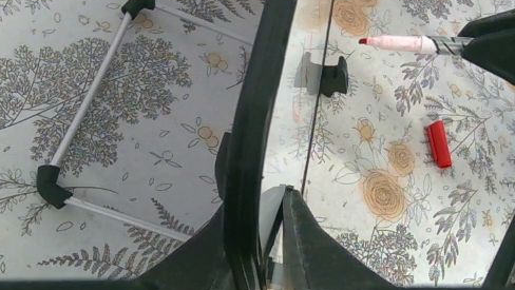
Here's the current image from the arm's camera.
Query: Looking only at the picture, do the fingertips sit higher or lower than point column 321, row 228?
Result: The fingertips are higher in the picture.
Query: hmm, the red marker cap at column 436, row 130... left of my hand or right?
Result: From what I can see, right.
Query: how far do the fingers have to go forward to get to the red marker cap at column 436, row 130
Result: Roughly 17.7 centimetres.
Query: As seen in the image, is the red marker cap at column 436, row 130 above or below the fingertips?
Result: In the image, the red marker cap at column 436, row 130 is above the fingertips.
